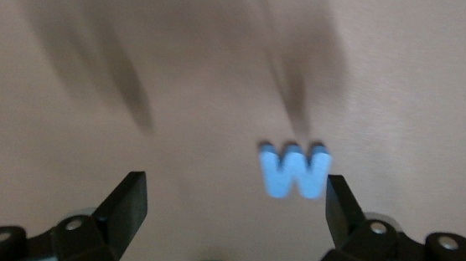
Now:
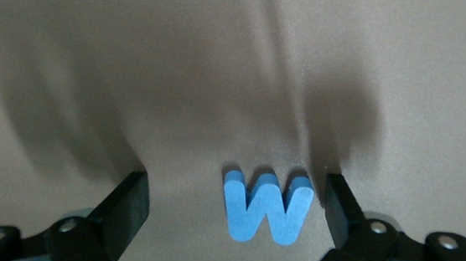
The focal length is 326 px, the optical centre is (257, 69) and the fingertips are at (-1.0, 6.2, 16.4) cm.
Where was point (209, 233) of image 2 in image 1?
[251, 193]
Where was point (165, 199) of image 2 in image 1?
[214, 168]
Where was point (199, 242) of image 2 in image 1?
[245, 200]
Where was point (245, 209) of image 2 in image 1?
[277, 173]
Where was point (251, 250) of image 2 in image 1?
[284, 204]
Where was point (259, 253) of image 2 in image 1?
[291, 206]
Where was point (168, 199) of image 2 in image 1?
[217, 168]
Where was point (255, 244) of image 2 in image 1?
[287, 199]
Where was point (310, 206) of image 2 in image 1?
[328, 167]
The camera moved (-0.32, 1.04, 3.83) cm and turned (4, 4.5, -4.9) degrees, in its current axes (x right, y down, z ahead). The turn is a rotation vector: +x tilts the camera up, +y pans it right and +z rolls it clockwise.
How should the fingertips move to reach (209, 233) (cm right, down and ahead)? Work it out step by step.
Same point in image 1: (251, 193)
Lens distortion: small
Corrected for the turn = (251, 193) rotated by (-4, -4.5, 4.9) degrees = (213, 218)
Disparity in y = 218 − 233 = -15 px
Pixels from centre = 218 − 69 = 149 px
Depth = (focal length × move down − pixels from centre × move ahead) ÷ disparity = (326 × 1.04 − 149 × 3.83) ÷ (-15) = (339.04 − 570.67) ÷ (-15) = -231.63 ÷ (-15) = 15.4 cm
Right of the camera = (x − centre x) × depth ÷ focal length = (209 − 257) × 15.4 ÷ 326 = -2.3 cm
Down from the camera = (y − centre y) × depth ÷ focal length = (233 − 69) × 15.4 ÷ 326 = 7.7 cm
Offset = (right, down, depth) − fingertips = (-2.3, 7.7, 15.4) − (-1.0, 6.2, 16.4) = (-1.3, 1.5, -1.0) cm
Between the fingers? maybe
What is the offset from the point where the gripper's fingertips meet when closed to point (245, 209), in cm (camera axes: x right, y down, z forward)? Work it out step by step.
Same point in image 1: (277, 173)
Lens distortion: small, but the point shifts too little to triangulate reliably
Depth ≈ 13.9 cm
Right of the camera = (x − centre x) × depth ÷ focal length = (245 − 257) × 13.9 ÷ 326 = -0.5 cm
Down from the camera = (y − centre y) × depth ÷ focal length = (209 − 69) × 13.9 ÷ 326 = 6.0 cm
Offset = (right, down, depth) − fingertips = (-0.5, 6.0, 13.9) − (-1.0, 6.2, 16.4) = (0.5, -0.2, -2.5) cm
Between the fingers? yes
